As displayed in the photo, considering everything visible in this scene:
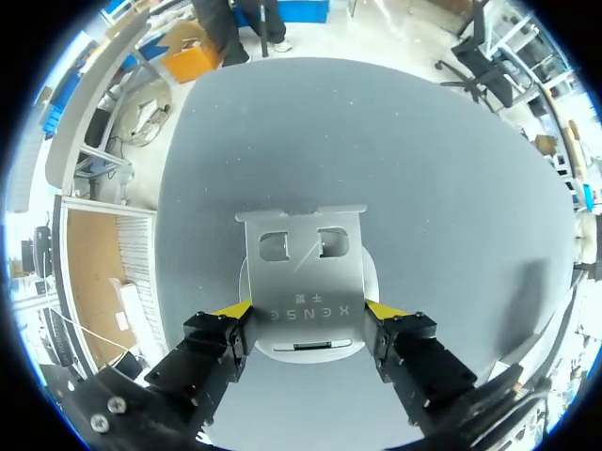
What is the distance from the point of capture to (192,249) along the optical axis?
0.560 feet

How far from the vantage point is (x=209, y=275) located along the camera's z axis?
171mm

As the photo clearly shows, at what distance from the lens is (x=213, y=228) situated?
172mm

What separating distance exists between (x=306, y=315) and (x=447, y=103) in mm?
305

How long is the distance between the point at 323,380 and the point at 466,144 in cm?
33.4

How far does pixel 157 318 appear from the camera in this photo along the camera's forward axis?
789 millimetres

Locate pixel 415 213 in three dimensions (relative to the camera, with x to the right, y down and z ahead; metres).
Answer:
(0.104, -0.018, 0.176)

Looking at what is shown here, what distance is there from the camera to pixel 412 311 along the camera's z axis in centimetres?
17.4

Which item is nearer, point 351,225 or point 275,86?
point 351,225

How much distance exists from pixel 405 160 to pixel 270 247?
0.16 m

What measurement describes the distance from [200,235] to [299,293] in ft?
0.41

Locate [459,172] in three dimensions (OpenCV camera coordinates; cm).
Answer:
(17.7, -7.1, 17.7)

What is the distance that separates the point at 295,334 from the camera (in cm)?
10.4

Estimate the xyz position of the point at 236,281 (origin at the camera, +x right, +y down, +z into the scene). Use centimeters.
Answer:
(-6.8, 4.5, 17.0)

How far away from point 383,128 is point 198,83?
9.51 inches

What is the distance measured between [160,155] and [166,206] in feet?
3.79

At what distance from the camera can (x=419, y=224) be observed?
17.5 cm

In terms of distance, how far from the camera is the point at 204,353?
2.29 inches

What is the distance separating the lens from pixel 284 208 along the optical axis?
0.17 metres

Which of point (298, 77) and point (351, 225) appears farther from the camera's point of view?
point (298, 77)
